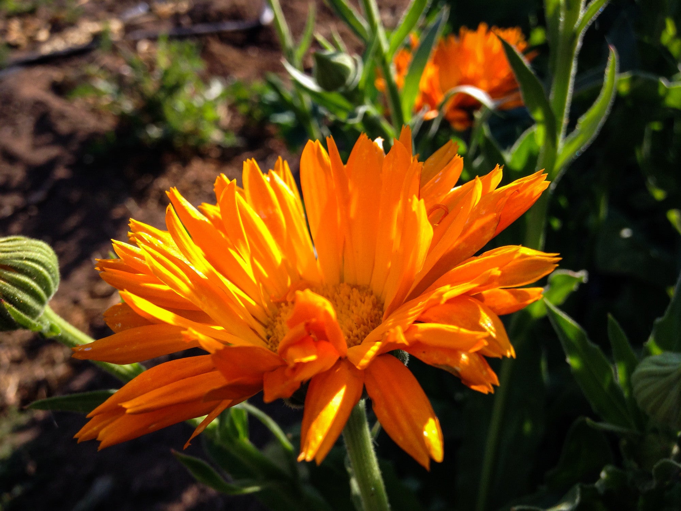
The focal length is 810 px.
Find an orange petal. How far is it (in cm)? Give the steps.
Position in the image: (322, 209)
Endpoints: (311, 141), (334, 282)
Span in the image = sqrt((334 - 311)^2 + (282 - 141)^2) = 143 px
Physical span: about 2.0 cm
Distance from the camera = focal length * physical span / span in the image = 810 * 2.0 / 143 = 11.3 cm
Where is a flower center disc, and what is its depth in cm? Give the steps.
Position in the image: (346, 308)
Endpoints: (267, 327), (381, 306)
Span in the image = sqrt((381 - 267)^2 + (327 - 306)^2) = 116 px
Physical span: about 1.7 cm
Distance from the camera = focal length * physical span / span in the image = 810 * 1.7 / 116 = 11.9 cm
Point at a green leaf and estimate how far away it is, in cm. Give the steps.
Position in the image: (590, 369)
Endpoints: (547, 299), (628, 428)
Span in the image = sqrt((628 - 547)^2 + (428 - 299)^2) = 152 px
Physical span: about 2.3 cm
Distance from the camera = focal length * physical span / span in the image = 810 * 2.3 / 152 = 12.3 cm
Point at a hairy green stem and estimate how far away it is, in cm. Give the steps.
Position in the image: (83, 338)
Endpoints: (43, 313), (132, 377)
Span in the image = sqrt((132 - 43)^2 + (377 - 313)^2) = 110 px
Physical span: about 1.5 cm
Distance from the camera = focal length * physical span / span in the image = 810 * 1.5 / 110 = 11.0 cm
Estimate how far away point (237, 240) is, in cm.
11.1
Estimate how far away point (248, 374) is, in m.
0.089
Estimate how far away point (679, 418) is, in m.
0.109
